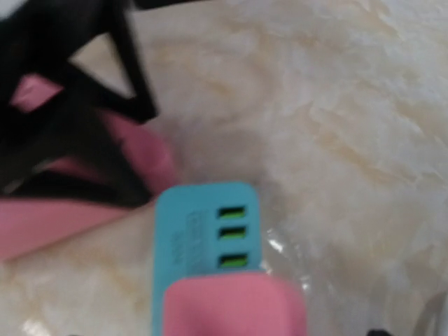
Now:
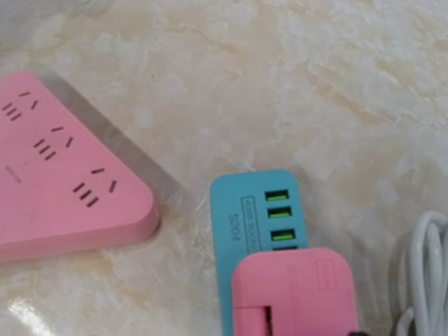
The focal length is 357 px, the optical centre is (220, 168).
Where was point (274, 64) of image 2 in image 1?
[269, 107]
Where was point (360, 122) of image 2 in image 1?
[368, 182]
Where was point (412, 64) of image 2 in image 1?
[441, 109]
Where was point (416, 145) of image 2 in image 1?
[438, 213]
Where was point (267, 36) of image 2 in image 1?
[265, 73]
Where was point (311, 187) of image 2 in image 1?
[298, 264]
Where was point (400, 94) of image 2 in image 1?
[423, 147]
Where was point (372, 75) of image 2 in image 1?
[389, 123]
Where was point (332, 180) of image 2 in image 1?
[325, 257]
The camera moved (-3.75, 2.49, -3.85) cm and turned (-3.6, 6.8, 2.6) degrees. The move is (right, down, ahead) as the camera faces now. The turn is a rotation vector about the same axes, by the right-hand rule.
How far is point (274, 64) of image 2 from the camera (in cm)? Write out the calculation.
In image 1: (269, 107)
Lens distortion: small
Without the rotation = (269, 107) rotated by (3.6, -6.8, -2.6) degrees = (223, 83)
Parallax in x = 223 - 274 = -51 px
Pixels from centre = 223 - 220 = 3 px
Depth = (focal length · move right - pixels from centre · move ahead) / parallax = (357 · (-3.75) - 3 · (-3.85)) / (-51) = (-1338.75 - (-11.55)) / (-51) = -1327.2 / (-51) = 26.0 cm
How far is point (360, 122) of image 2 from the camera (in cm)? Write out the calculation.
In image 1: (368, 182)
Lens distortion: too large to triangulate
Estimated depth ≈ 24.0 cm
